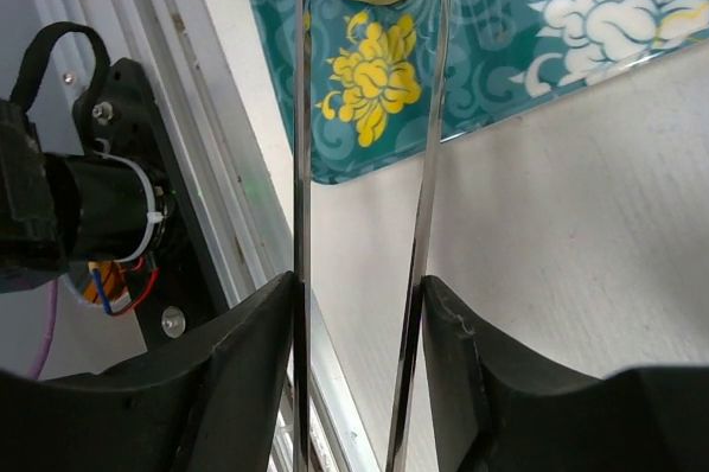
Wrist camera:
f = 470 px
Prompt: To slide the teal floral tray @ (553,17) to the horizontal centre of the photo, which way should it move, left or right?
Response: Left

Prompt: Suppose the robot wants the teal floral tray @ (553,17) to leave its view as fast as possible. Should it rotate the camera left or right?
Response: Left

